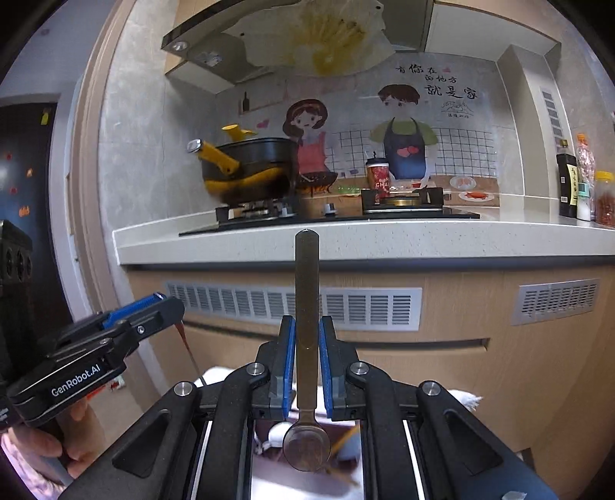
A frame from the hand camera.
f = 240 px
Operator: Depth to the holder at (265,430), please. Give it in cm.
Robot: 28.0 centimeters
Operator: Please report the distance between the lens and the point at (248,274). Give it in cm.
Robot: 44.2 centimeters
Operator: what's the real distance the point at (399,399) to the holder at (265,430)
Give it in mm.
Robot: 302 millimeters
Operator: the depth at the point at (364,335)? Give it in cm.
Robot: 39.9 centimeters
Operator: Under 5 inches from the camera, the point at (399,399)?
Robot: yes
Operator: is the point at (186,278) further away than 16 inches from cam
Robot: yes
